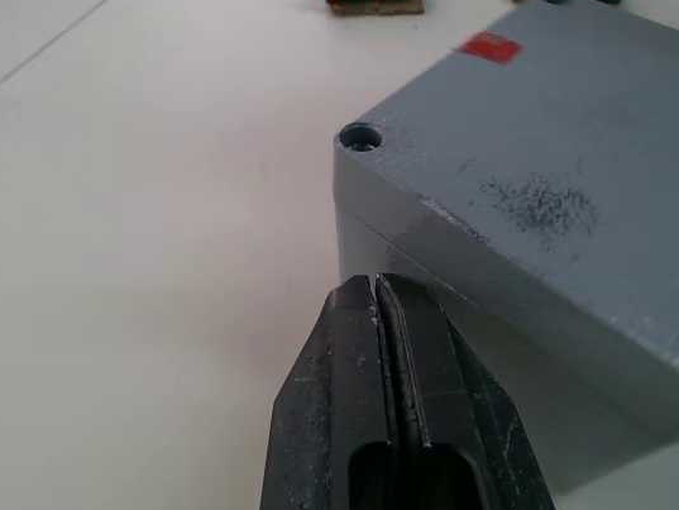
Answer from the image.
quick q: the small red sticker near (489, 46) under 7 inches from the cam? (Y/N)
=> Y
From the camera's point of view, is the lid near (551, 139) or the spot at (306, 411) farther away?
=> the lid near (551, 139)
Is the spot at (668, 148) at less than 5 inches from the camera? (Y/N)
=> Y
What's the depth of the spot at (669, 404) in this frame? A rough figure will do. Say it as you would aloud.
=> three inches
